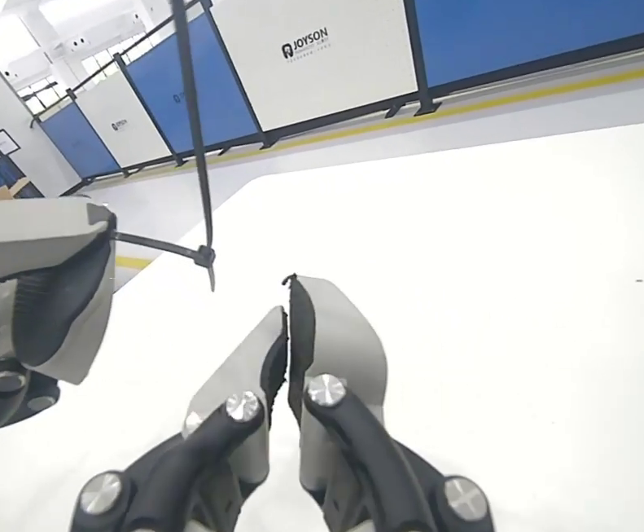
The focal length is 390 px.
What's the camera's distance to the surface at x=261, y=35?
Approximately 104.3 in.
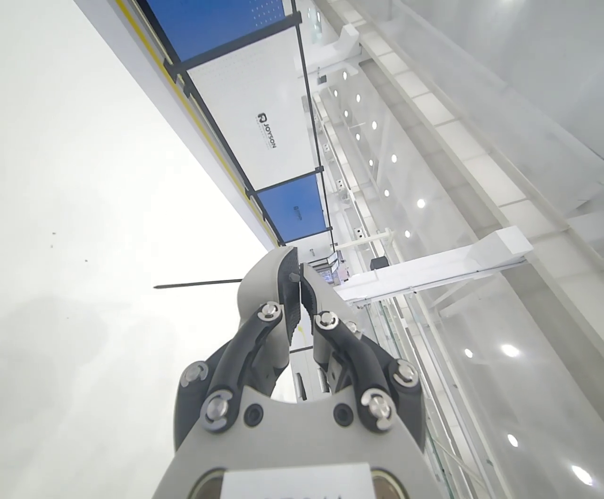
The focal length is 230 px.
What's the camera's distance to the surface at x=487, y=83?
Approximately 94.7 in.
